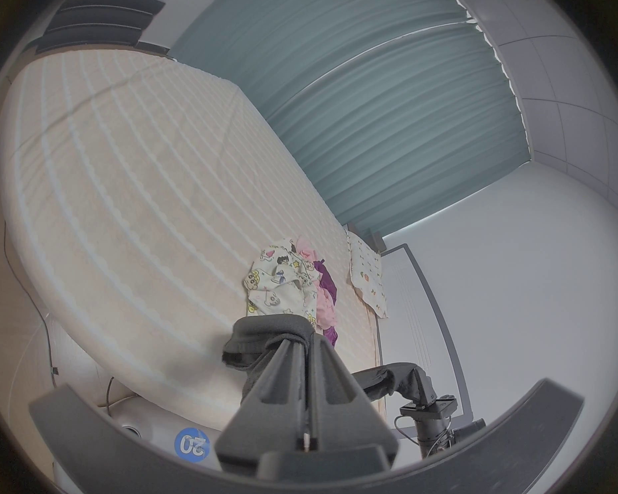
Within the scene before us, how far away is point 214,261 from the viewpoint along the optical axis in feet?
1.162

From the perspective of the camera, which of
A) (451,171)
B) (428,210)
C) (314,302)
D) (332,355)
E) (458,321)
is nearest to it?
(332,355)

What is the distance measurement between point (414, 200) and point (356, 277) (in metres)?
1.210

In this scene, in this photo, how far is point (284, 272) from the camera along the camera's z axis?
417 millimetres

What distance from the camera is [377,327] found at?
108.3cm

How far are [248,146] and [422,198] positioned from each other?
172.4 centimetres

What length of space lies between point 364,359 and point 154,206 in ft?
3.348

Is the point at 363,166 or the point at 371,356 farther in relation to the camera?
the point at 363,166

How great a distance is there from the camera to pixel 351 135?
137.8cm

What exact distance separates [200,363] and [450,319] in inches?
48.27

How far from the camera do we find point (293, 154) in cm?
154.6

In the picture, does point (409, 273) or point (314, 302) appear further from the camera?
point (409, 273)

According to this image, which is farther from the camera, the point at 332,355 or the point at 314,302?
the point at 314,302

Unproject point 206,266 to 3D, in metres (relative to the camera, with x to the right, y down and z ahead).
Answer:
(-0.218, 0.041, 0.333)

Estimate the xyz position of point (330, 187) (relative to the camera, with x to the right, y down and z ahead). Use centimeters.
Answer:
(21.7, -60.6, 168.7)

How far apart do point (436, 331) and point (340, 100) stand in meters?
1.878

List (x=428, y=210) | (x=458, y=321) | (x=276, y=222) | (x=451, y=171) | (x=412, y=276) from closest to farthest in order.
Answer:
(x=276, y=222), (x=458, y=321), (x=412, y=276), (x=451, y=171), (x=428, y=210)

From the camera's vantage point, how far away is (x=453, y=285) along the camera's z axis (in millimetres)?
967

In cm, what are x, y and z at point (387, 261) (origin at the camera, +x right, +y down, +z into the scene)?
(73.3, 13.3, 152.0)

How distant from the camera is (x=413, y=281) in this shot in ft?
3.914

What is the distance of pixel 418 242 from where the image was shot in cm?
149.7

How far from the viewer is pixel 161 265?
0.248m

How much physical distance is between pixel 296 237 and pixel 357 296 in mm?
619
